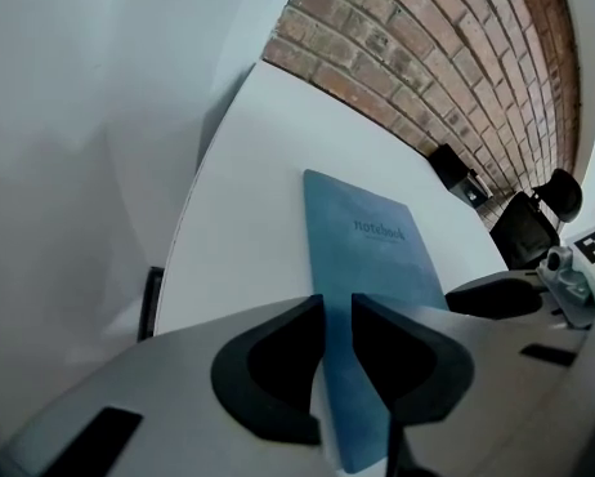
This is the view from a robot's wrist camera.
Input: distance from camera to point <282, 96>?
(a) 509 mm (b) 240 mm (c) 1077 mm (d) 113 mm
Output: b
Input: Need depth of the notebook @ <372, 240> from the camera.
(a) 68 mm (b) 160 mm (c) 105 mm
Output: b
Input: For this photo, is point <287, 244> or point <399, 115> closer to the camera?
(a) point <287, 244> (b) point <399, 115>
Output: a
Input: How far off is point <246, 322> from whoever took this picture?
(a) 84 mm (b) 298 mm (c) 559 mm (d) 158 mm
Output: a
Input: So how far away from us is point <424, 41> in this picture?
(a) 448 mm (b) 924 mm (c) 217 mm
Output: c
Input: Estimate depth: point <278, 124>.
(a) 200 mm (b) 340 mm
Output: a
Input: Estimate the camera's range to point <329, 230>.
(a) 14 mm (b) 66 mm (c) 30 mm (d) 145 mm
Output: d
